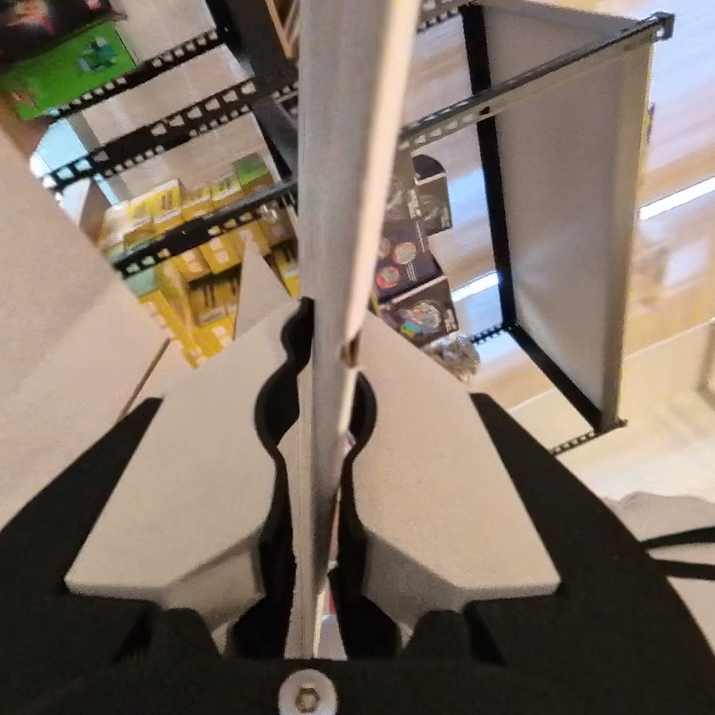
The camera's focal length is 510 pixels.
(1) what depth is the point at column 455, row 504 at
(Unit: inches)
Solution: 3.0 in
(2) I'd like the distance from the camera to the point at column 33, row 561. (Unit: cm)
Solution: 6.5 cm
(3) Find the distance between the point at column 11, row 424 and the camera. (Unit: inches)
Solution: 6.1 in
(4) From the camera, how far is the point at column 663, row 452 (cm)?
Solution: 273.1 cm
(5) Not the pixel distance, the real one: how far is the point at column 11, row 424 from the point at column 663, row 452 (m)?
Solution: 3.085 m
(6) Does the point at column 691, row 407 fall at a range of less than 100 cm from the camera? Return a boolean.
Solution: false
